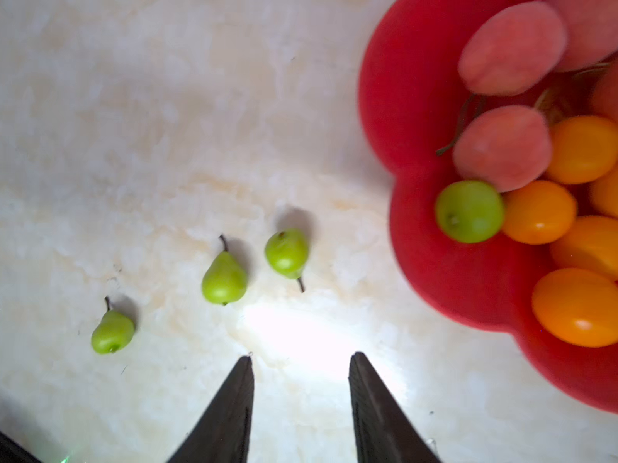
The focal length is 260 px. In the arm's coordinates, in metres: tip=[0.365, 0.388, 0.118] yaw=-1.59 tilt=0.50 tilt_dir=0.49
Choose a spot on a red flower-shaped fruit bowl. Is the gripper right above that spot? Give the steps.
Red flower-shaped fruit bowl: at (414, 100)
Going straight down, the gripper lands at: (335, 288)
Offset right in the picture: about 0.047 m
Offset up in the picture: about 0.110 m
Picture right, in the arm's axes = (cos(yaw), sin(yaw)) = (cos(-1.59), sin(-1.59)) = (-0.019, -1.000)
Picture up, in the arm's axes = (-sin(yaw), cos(yaw)) = (1.000, -0.019)
Move = offset right * picture right + offset up * picture up = 0.047 * (-0.019, -1.000) + 0.110 * (1.000, -0.019) = (0.109, -0.049) m
New position = tip + move = (0.365, 0.388) + (0.109, -0.049) = (0.474, 0.339) m
Distance to move = sqrt(0.109^2 + (-0.049)^2) = 0.120 m
Lined up (within 0.02 m)? 0.120 >= 0.02, so no
